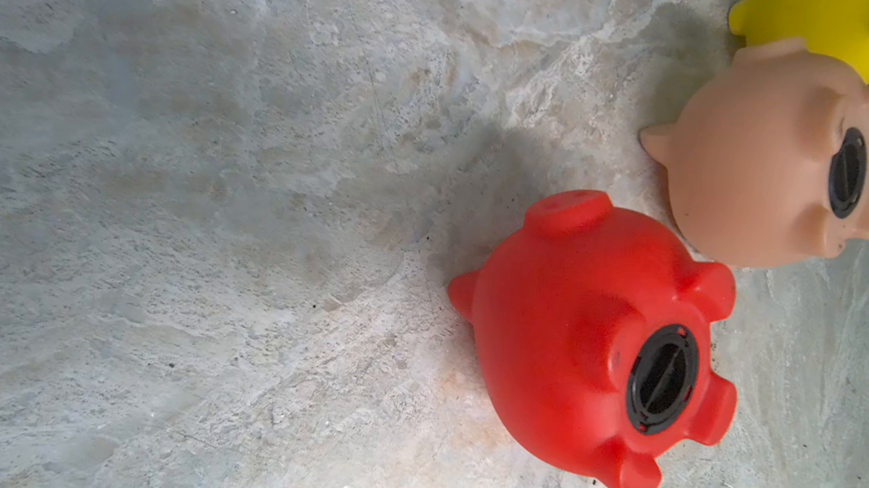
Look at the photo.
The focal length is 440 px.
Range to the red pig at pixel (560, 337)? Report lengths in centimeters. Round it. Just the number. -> 16
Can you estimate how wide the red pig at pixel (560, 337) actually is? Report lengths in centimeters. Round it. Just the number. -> 12
